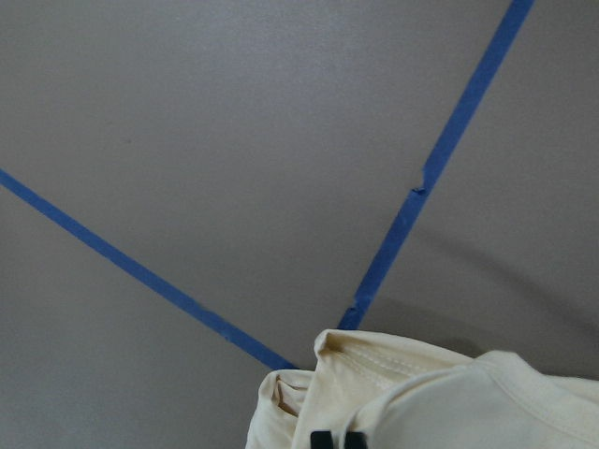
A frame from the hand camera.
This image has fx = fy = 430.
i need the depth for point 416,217 0.230 m or so.
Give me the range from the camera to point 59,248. I'd estimate 0.313 m.
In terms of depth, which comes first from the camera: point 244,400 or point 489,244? Point 489,244 is nearer the lens.
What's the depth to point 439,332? Somewhere near 0.227 m.
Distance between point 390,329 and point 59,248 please Around 0.240 m, point to point.
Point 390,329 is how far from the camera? Estimated at 0.235 m.
